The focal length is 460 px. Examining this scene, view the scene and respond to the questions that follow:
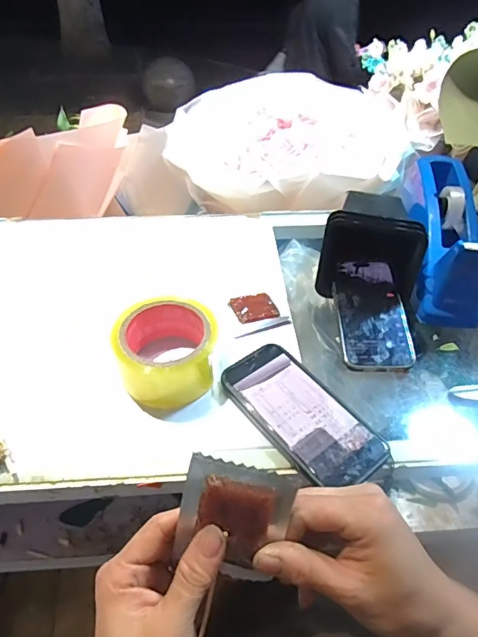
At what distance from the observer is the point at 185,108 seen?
3.235 feet

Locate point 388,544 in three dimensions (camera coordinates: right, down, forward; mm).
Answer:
(80, 120, 244)

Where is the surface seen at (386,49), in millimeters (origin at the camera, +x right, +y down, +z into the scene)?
(418, -760, 1294)

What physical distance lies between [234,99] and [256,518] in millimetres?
1005

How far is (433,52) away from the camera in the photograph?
128.5 cm

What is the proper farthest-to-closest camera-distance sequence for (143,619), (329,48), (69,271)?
(329,48)
(69,271)
(143,619)

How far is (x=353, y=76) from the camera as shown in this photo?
2.059 m

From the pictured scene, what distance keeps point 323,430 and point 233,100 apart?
2.873ft

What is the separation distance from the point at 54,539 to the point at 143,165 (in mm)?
925

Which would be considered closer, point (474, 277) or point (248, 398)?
point (248, 398)

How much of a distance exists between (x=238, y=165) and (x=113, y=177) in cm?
36.2

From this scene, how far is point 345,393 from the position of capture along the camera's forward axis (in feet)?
1.856

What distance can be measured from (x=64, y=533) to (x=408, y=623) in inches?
15.64

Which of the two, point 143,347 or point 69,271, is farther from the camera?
point 69,271

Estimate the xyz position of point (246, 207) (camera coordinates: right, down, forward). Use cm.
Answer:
(1.4, -20.5, 84.7)

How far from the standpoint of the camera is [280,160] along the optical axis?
870 mm

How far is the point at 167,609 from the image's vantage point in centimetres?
23.8

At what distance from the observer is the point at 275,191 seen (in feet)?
2.747

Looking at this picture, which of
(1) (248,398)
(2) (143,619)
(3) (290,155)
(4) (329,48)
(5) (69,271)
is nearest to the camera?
(2) (143,619)

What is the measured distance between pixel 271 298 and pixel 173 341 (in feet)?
0.421

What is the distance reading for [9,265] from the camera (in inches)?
23.90

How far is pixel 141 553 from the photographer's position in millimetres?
256

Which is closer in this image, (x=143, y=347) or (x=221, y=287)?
(x=143, y=347)
